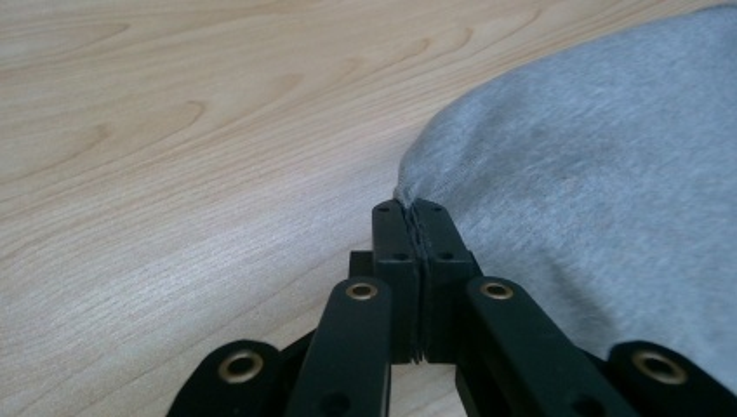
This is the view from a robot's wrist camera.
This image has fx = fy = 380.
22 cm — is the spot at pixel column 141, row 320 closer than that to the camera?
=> yes
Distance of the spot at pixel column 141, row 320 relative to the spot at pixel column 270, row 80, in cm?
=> 13 cm
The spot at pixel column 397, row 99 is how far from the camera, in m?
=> 0.20 m
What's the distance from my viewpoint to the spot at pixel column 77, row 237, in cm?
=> 14 cm
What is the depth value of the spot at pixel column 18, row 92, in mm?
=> 167 mm
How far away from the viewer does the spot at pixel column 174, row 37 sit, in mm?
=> 196 mm
